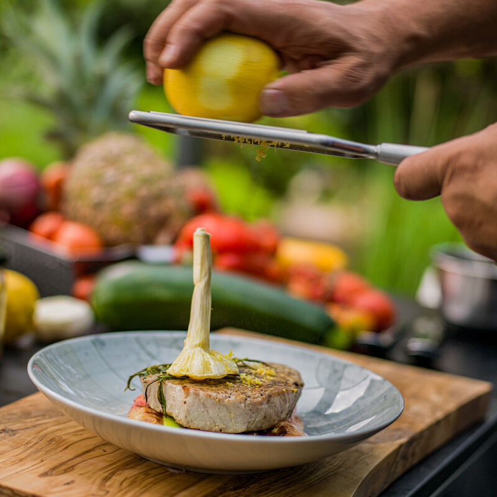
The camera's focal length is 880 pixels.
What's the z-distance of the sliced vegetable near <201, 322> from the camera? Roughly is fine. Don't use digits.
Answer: fifty-five centimetres
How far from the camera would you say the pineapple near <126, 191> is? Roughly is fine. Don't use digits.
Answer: one hundred three centimetres
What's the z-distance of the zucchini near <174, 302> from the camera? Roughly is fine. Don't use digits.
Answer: ninety-one centimetres
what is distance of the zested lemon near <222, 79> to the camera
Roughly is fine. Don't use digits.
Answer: fifty-four centimetres
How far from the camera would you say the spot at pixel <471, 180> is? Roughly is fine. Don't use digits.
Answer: forty-eight centimetres
